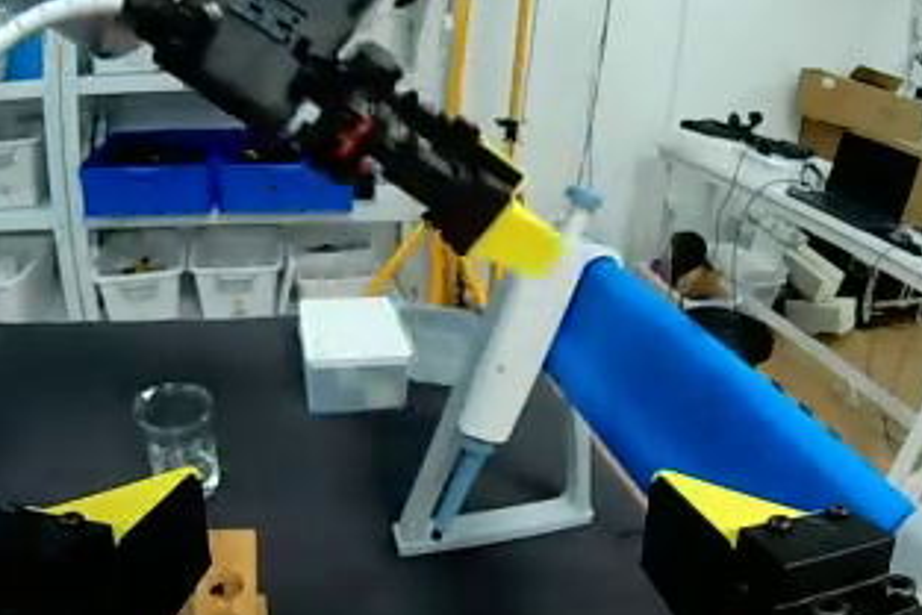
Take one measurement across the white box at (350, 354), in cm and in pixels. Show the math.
Actual span: about 10.3 cm
Edges: (303, 358), (409, 351)
Span in the image = sqrt((409 - 303)^2 + (358 - 351)^2) = 106 px
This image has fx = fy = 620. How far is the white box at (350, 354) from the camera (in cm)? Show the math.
Depth = focal length * actual span / span in the image = 620 * 10.3 / 106 = 60.2 cm
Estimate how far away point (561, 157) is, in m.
2.615
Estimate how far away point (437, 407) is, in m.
0.627
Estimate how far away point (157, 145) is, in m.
2.065
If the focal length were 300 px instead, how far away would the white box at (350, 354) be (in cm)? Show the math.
Depth = focal length * actual span / span in the image = 300 * 10.3 / 106 = 29.2 cm
